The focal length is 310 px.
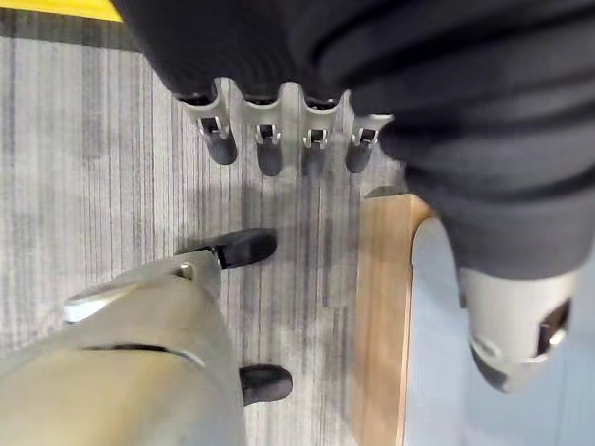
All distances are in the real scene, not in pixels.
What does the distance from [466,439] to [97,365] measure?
0.41 metres

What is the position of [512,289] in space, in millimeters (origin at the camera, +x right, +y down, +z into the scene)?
(46, 14, 64)

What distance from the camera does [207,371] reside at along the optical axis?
0.478 feet

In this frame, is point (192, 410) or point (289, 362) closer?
point (192, 410)

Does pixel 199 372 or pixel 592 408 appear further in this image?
pixel 592 408

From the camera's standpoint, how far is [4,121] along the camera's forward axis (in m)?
0.52

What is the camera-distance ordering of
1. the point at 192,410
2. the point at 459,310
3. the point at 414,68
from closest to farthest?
the point at 414,68 → the point at 192,410 → the point at 459,310

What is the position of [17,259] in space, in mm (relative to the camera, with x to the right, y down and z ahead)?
(-479, 64, 535)

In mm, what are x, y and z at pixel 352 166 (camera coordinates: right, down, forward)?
(33, -33, 181)

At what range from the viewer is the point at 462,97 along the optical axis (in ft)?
0.16

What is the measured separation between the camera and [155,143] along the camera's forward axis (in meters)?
0.55

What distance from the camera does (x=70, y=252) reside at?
545 millimetres

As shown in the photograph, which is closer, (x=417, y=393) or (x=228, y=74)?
(x=228, y=74)

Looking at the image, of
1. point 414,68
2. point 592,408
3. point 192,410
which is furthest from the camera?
point 592,408

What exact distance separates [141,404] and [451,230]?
0.11 m

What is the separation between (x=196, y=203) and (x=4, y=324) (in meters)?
0.39

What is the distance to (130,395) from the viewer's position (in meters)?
0.11

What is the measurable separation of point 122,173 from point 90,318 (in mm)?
432

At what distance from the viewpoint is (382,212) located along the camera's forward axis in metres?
0.56

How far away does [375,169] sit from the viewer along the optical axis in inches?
23.48

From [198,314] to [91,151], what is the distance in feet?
1.56

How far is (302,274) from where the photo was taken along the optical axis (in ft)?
1.96

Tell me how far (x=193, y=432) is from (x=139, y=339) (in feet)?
0.19
